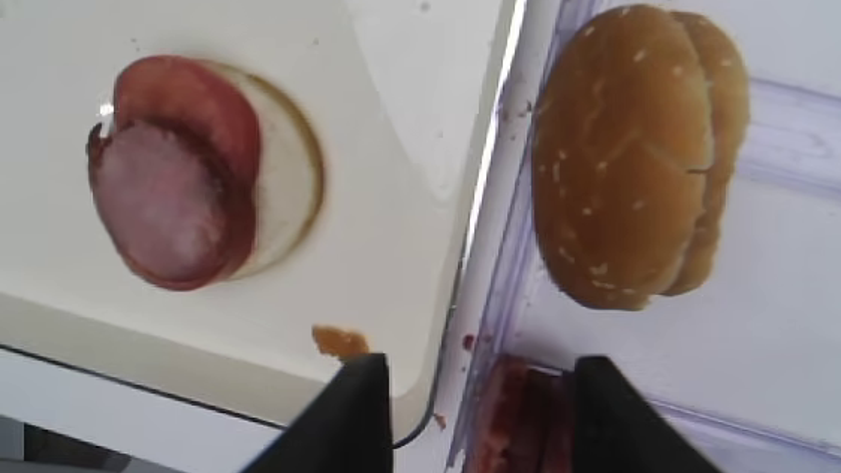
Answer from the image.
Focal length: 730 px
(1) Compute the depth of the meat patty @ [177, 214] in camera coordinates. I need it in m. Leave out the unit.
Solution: 0.269
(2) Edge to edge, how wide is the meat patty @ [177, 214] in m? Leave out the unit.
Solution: 0.057
